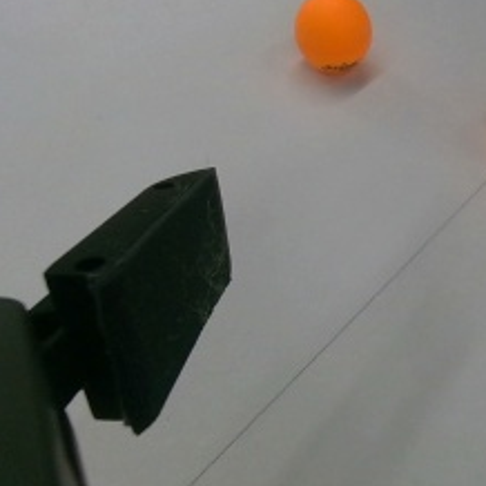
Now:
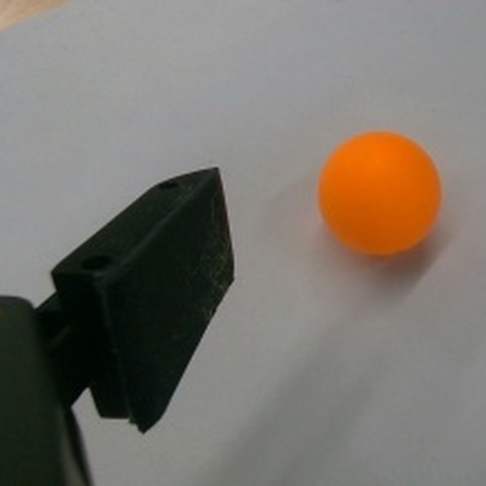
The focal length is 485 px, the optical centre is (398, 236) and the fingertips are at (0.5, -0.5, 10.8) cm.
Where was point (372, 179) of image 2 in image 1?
[325, 11]
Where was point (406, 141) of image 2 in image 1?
out of view
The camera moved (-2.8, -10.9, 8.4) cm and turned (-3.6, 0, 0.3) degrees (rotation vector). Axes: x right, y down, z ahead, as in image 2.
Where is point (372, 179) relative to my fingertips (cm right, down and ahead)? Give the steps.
In image 1: (325, 11)
Lens distortion: small
Corrected for the turn = (325, 11) rotated by (3.6, 0, -0.3) degrees = (321, -27)
Shift in y = -27 - 179 = -206 px
Pixels from centre = -27 - 236 = -263 px
Depth = (focal length × move down - pixels from centre × move ahead) / shift = (485 × (-10.9) - (-263) × 8.4) / (-206) = (-5286.5 - (-2209.2)) / (-206) = -3077.3 / (-206) = 14.9 cm
Right of the camera = (x - centre x) × depth / focal length = (372 - 398) × 14.9 / 485 = -0.8 cm
Down from the camera = (y - centre y) × depth / focal length = (179 - 236) × 14.9 / 485 = -1.8 cm
Offset = (right, down, depth) - fingertips = (-0.8, -1.8, 14.9) - (0.5, -0.5, 10.8) = (-1.3, -1.3, 4.1) cm
Between the fingers? no
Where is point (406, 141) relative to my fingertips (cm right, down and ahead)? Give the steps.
In image 1: out of view, so can't triangulate
Estimated depth ≈ 15.0 cm
Right of the camera = (x - centre x) × depth / focal length = (406 - 398) × 15.0 / 485 = 0.2 cm
Down from the camera = (y - centre y) × depth / focal length = (141 - 236) × 15.0 / 485 = -2.9 cm
Offset = (right, down, depth) - fingertips = (0.2, -2.9, 15.0) - (0.5, -0.5, 10.8) = (-0.3, -2.4, 4.2) cm
Between the fingers? no
